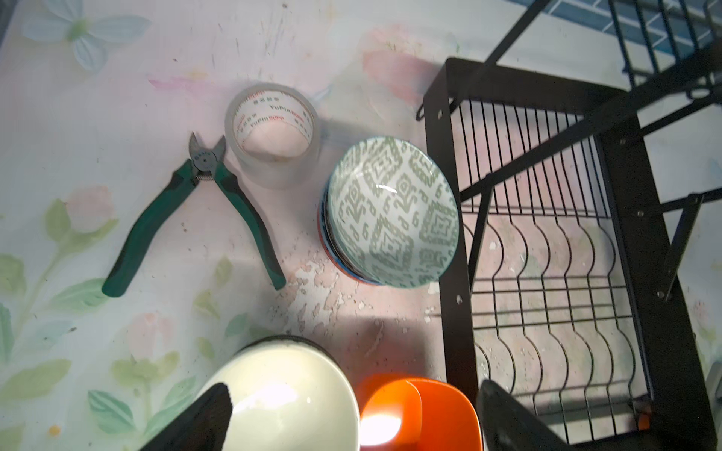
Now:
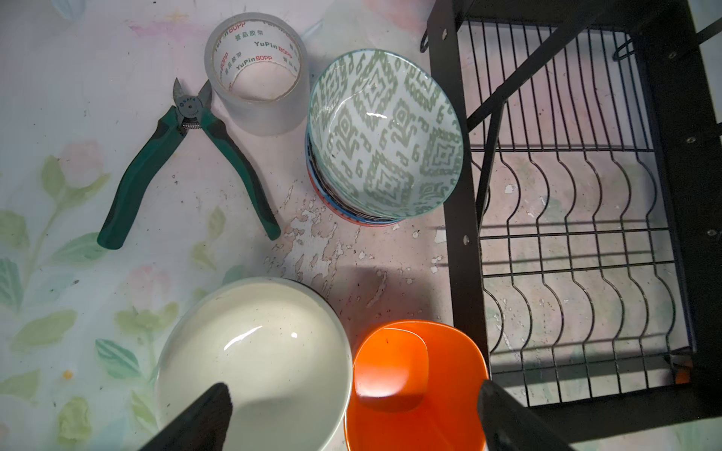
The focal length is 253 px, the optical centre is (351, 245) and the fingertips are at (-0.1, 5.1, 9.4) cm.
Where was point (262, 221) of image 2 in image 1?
[269, 272]
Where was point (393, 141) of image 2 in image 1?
[396, 207]
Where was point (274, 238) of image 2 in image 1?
[279, 288]
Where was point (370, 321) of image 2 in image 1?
[368, 370]
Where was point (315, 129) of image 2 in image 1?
[330, 200]
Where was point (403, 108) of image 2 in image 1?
[406, 180]
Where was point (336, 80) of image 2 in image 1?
[351, 160]
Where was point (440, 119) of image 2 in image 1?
[438, 194]
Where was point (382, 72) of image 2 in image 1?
[390, 153]
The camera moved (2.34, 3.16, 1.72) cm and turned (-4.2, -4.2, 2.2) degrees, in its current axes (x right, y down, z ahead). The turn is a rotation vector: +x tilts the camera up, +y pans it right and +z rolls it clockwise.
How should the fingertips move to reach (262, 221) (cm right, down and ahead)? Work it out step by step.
In image 1: (269, 272)
Lens distortion: small, but non-square pixels can throw off triangulation
Depth by eye ≈ 24.5 cm
Right of the camera = (x - centre x) × depth / focal length = (262 - 351) × 24.5 / 253 = -8.6 cm
Down from the camera = (y - centre y) × depth / focal length = (221 - 245) × 24.5 / 253 = -2.3 cm
From the fingertips = (right, down, depth) - fingertips = (-8.6, -2.3, 24.5) - (-0.1, 5.1, 9.4) = (-8.5, -7.4, 15.1) cm
Would the fingertips close on that exact spot? no
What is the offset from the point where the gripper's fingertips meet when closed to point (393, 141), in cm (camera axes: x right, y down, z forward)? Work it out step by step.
In image 1: (396, 207)
Lens distortion: small, but non-square pixels can throw off triangulation
Depth by eye ≈ 24.0 cm
Right of the camera ≈ 4.0 cm
Down from the camera ≈ -9.3 cm
From the fingertips = (right, down, depth) - fingertips = (4.0, -9.3, 24.0) - (-0.1, 5.1, 9.4) = (4.1, -14.4, 14.6) cm
Would the fingertips close on that exact spot? no
